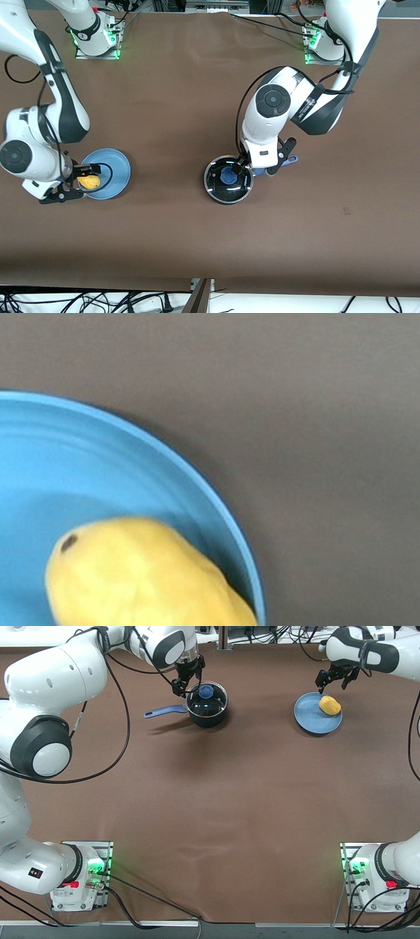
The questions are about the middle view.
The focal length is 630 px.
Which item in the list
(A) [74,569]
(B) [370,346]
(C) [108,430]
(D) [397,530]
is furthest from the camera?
(D) [397,530]

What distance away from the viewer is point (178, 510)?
247mm

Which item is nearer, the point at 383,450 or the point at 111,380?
the point at 111,380

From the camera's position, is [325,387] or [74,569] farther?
[325,387]

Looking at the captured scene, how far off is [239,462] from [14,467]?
89 millimetres

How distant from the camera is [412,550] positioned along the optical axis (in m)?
0.279

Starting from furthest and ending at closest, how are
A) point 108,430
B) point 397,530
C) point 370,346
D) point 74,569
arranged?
point 397,530 > point 370,346 > point 108,430 > point 74,569

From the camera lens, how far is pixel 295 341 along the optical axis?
0.250 meters

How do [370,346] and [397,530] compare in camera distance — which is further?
[397,530]

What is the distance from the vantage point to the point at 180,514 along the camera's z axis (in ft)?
0.811

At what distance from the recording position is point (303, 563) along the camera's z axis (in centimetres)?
27.3

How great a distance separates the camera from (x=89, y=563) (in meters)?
0.208

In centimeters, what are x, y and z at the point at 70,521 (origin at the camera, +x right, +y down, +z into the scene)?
(-5.5, 2.0, 24.6)

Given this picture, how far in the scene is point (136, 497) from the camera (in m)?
0.245

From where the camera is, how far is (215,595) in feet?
0.727

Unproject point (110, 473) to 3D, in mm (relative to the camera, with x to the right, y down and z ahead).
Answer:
(-39, 2, 241)

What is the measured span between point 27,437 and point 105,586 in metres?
0.067

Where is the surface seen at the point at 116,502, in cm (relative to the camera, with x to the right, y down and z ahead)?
(-3.7, 1.3, 24.6)

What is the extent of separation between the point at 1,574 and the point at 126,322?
11.3 cm

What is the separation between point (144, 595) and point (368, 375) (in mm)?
124

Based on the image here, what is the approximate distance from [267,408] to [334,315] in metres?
0.043

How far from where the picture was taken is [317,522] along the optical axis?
0.884 feet

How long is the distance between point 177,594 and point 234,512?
0.196 ft
